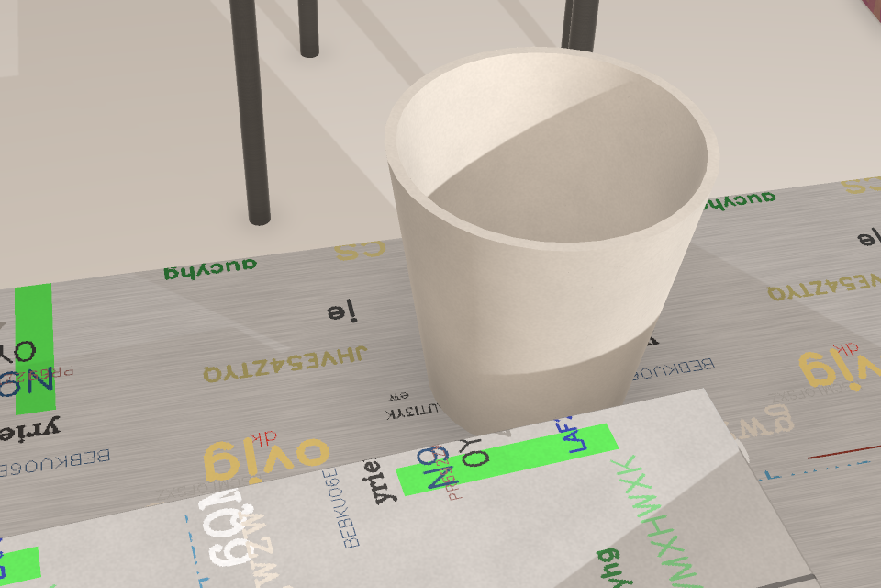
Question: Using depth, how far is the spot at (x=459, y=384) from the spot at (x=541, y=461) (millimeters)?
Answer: 83 mm.

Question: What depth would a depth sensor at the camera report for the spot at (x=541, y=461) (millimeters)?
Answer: 296 mm.

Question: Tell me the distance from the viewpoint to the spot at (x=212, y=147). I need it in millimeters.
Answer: 1858 mm.

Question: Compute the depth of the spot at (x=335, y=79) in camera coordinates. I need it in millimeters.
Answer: 1982 mm.

